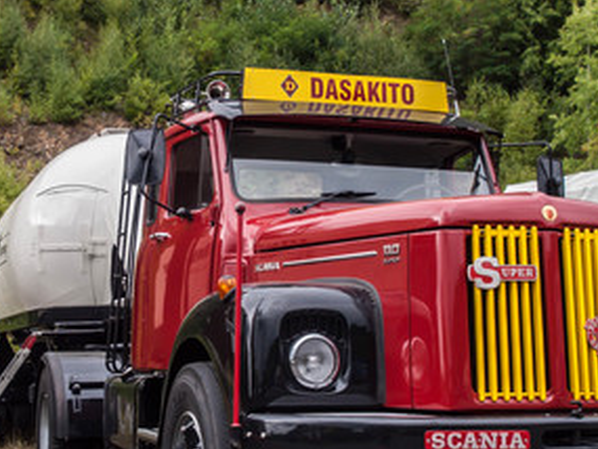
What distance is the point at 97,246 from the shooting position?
960cm

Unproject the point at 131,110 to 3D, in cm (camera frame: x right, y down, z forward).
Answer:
(-441, -301, 2882)

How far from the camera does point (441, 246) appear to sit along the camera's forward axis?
207 inches

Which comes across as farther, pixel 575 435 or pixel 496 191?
pixel 496 191

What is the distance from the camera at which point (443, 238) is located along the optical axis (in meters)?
5.27

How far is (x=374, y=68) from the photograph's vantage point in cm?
3198

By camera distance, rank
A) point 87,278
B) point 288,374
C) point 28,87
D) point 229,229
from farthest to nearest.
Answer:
1. point 28,87
2. point 87,278
3. point 229,229
4. point 288,374

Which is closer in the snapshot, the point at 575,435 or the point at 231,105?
the point at 575,435

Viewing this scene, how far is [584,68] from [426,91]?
24.7m

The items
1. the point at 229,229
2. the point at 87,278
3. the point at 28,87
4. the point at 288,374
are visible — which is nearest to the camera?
the point at 288,374

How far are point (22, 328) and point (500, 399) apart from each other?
6.50 meters

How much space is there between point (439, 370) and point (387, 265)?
0.60 metres

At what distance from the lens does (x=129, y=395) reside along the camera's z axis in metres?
7.29

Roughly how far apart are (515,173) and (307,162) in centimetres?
1890

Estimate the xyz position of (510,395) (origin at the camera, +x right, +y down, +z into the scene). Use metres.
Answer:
(0.97, 0.79, 5.24)

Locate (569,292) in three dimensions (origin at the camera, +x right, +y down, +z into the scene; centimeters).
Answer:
(127, 32, 540)

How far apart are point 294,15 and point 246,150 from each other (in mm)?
28086

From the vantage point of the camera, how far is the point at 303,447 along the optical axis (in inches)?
192

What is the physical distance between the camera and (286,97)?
6.69 meters

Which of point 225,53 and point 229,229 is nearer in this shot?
point 229,229

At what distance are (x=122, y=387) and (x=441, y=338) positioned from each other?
299cm

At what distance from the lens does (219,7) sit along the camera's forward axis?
3626 centimetres

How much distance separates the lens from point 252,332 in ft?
16.9
